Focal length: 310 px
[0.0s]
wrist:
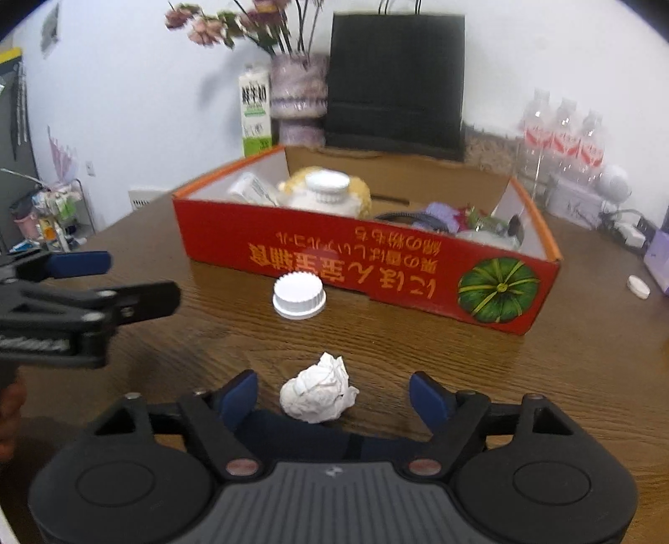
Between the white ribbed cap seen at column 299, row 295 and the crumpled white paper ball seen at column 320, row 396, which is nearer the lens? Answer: The crumpled white paper ball.
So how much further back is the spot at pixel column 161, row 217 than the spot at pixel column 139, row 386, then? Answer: 225 millimeters.
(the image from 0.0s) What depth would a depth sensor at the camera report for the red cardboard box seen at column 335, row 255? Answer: 232 millimeters.
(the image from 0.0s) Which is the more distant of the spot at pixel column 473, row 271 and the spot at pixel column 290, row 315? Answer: The spot at pixel column 290, row 315.
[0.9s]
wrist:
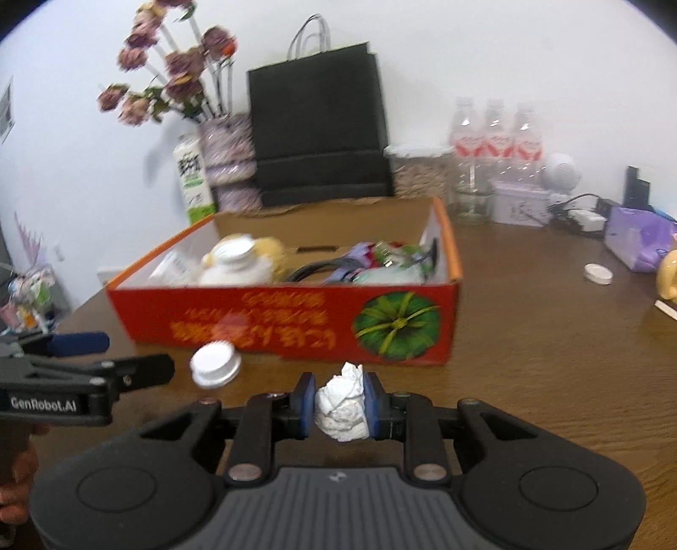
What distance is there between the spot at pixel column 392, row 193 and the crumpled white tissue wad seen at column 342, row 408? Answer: 499 millimeters.
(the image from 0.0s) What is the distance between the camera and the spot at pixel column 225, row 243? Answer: 264 millimeters.
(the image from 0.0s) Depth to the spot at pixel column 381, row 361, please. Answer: 203 millimeters.
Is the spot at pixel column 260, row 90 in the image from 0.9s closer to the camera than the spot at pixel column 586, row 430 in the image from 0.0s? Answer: Nope.
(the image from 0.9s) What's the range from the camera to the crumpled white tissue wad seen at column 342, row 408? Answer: 121 millimeters.
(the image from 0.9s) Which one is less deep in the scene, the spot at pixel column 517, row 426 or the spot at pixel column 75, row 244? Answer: The spot at pixel column 517, row 426.
